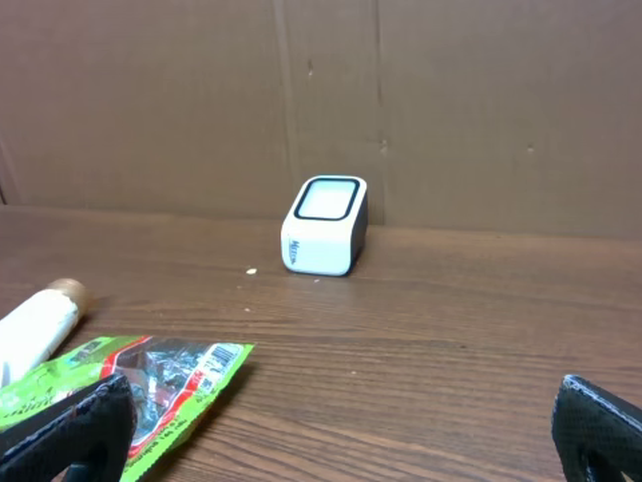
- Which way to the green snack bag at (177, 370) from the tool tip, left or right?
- left
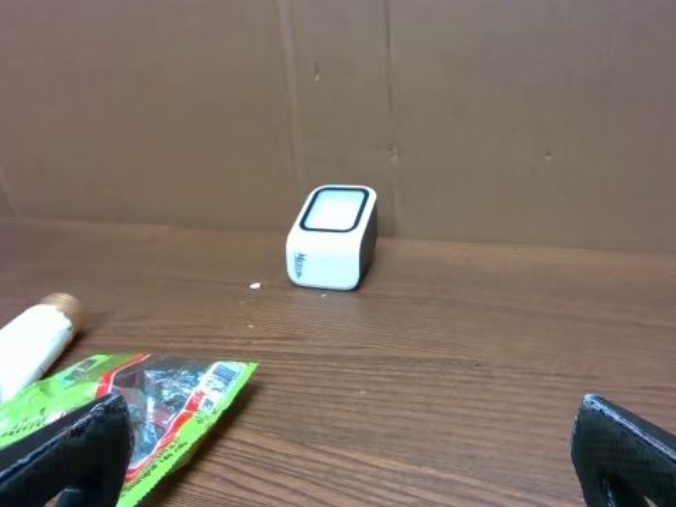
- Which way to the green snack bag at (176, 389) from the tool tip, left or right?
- left
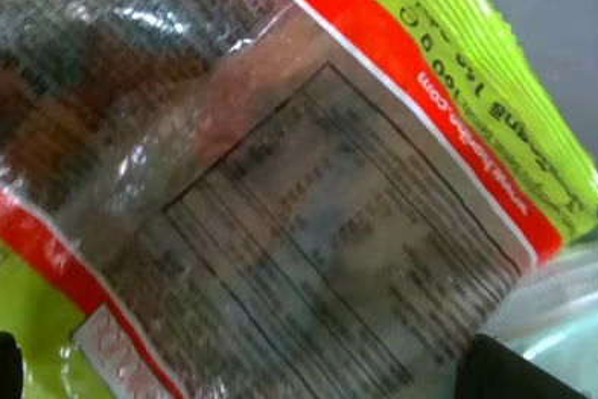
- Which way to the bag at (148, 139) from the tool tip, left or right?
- left
